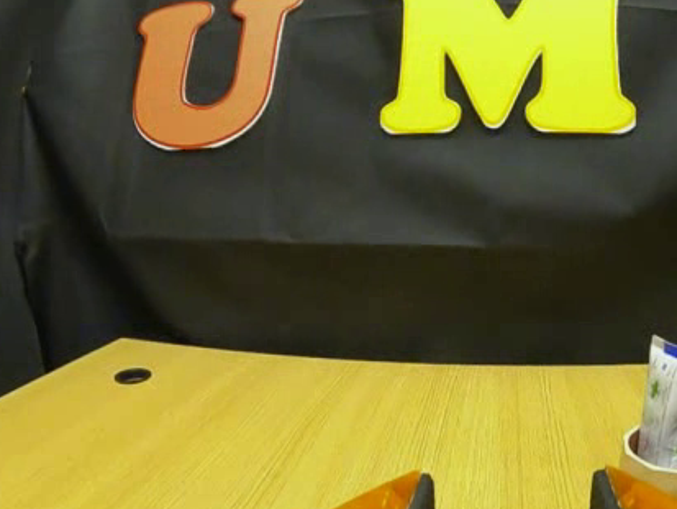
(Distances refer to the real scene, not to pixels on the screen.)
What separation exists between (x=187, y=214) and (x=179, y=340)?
0.196 metres

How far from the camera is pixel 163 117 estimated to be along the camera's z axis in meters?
0.638

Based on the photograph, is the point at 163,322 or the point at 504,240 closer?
the point at 504,240

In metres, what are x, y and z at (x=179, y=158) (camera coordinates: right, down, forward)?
(-0.209, -0.134, 0.639)

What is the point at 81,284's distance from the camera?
733mm

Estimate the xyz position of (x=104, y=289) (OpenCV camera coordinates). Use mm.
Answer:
(-361, 54, 737)

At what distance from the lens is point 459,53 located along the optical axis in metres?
0.533

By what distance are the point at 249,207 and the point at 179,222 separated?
10.6 centimetres

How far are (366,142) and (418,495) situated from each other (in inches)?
19.52

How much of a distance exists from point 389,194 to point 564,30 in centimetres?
28.8

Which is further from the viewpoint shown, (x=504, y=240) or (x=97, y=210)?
(x=97, y=210)

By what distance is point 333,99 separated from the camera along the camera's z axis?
1.885 feet

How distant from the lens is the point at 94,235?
0.714m

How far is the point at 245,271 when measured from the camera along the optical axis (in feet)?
2.093

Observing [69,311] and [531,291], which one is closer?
[531,291]

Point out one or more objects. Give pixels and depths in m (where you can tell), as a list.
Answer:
- wooden desk (217, 453)
- toothpaste tube (664, 399): 0.229 m

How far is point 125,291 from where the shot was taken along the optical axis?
28.65 inches

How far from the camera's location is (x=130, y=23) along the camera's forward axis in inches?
25.52
